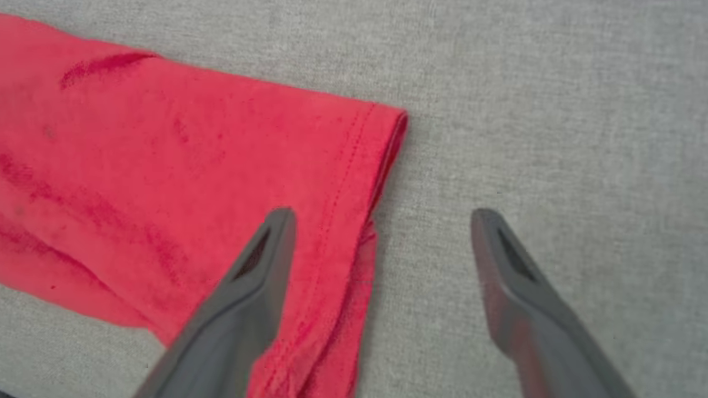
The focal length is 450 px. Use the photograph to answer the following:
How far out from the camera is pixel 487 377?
0.527ft

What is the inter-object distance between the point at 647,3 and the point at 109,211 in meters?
0.241

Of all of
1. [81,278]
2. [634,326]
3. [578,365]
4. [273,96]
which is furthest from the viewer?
[81,278]

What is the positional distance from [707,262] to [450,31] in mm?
126

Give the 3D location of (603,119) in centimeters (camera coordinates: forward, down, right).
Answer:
(15.7, -2.9, 9.1)

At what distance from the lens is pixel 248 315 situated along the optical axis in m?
0.079

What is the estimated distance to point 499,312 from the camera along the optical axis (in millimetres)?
85

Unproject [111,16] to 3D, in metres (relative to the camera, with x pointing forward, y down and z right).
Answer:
(0.231, -0.094, -0.124)

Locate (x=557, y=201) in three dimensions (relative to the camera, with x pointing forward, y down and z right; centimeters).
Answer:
(15.8, 0.1, 7.4)

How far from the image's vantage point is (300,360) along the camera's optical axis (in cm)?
17.1

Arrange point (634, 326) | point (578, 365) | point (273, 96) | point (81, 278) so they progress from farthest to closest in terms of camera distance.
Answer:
point (81, 278), point (273, 96), point (634, 326), point (578, 365)

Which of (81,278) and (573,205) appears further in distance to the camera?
(81,278)

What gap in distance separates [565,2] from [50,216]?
9.57 inches

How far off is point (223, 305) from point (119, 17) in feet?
0.688

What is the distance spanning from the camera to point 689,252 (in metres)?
0.144

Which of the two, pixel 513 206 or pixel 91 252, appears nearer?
pixel 513 206

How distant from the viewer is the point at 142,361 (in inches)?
8.32

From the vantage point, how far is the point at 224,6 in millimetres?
210

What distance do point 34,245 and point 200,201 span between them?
3.65 inches

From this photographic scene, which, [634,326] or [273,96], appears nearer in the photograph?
[634,326]

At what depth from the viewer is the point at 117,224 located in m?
0.204

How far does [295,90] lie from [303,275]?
0.076 m

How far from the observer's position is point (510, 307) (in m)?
0.081
